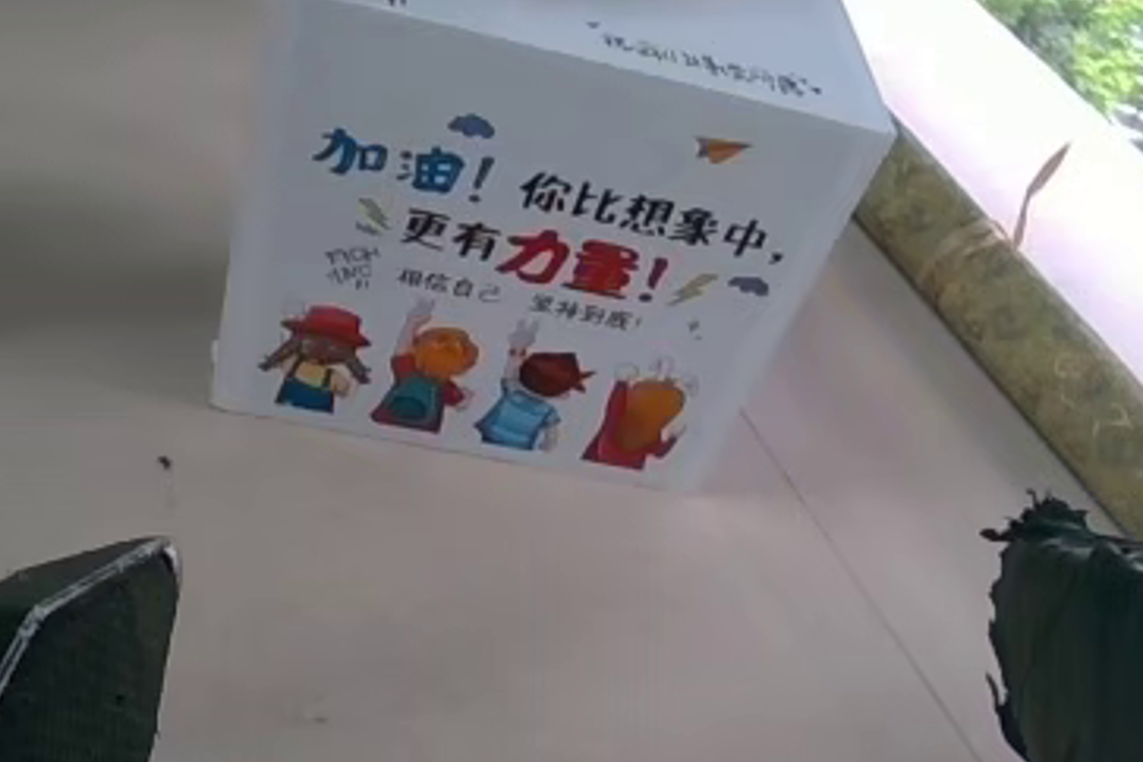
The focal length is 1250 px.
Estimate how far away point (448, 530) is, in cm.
38.5
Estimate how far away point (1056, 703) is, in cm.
9.3
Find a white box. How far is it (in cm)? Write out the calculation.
Position in the image: (555, 190)
Edges: (262, 117), (841, 225)
Span in pixels = sqrt((841 - 262)**2 + (225 - 117)**2) = 589 px
Real span ~ 16.8 cm
Distance from the camera = focal length * real span / span in pixels = 1250 * 16.8 / 589 = 35.7 cm
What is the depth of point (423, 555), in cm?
37.4
